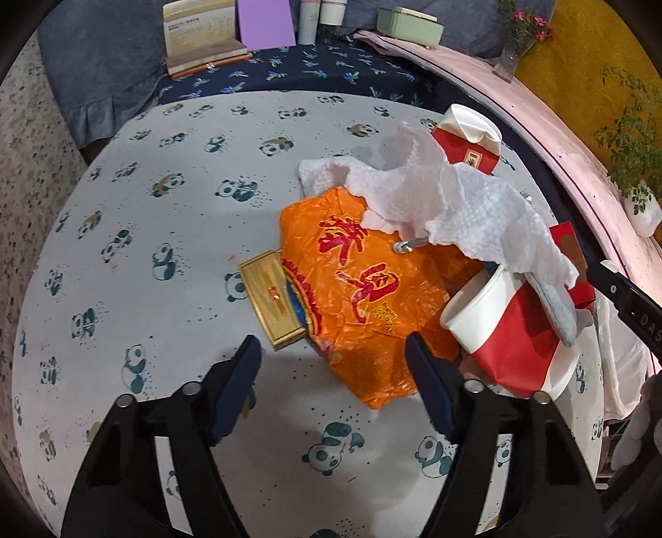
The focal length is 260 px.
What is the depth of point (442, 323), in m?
0.106
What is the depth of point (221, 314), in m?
0.149
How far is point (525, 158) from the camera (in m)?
0.407
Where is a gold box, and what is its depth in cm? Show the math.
Position in the image: (263, 275)
Edge pixels: (253, 307), (288, 295)
Span in pixels = √((288 − 253)² + (307 − 295)²) = 37 px
Actual span ≈ 2.2 cm
Distance = focal length × actual span / span in pixels = 260 × 2.2 / 37 = 15.5 cm
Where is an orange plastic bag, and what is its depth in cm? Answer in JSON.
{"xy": [364, 296], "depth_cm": 13.2}
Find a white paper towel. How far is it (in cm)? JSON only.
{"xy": [456, 204], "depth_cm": 12.5}
